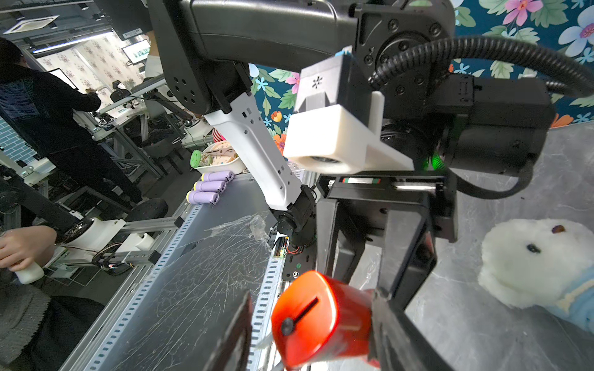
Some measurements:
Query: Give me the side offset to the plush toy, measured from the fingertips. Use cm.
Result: 28.9cm right.
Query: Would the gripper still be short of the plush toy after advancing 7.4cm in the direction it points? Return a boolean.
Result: True
